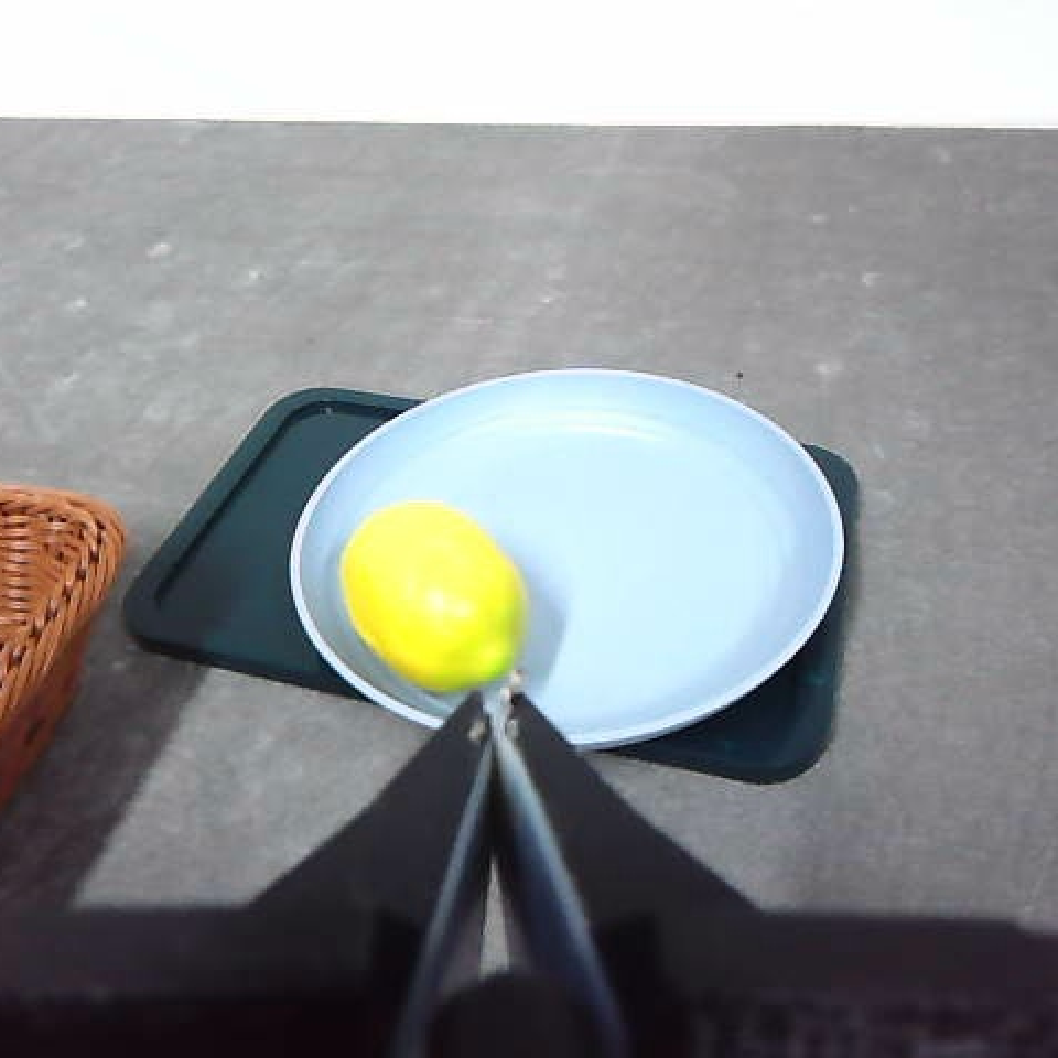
The gripper's maximum opening is 0.04 m. Is the lemon too wide to go between the fingers? Write 1 for yes and 0 for no.

1

To place the plate at pixel (655, 527) at the lemon, which direction across the image would it travel, left or right?

left

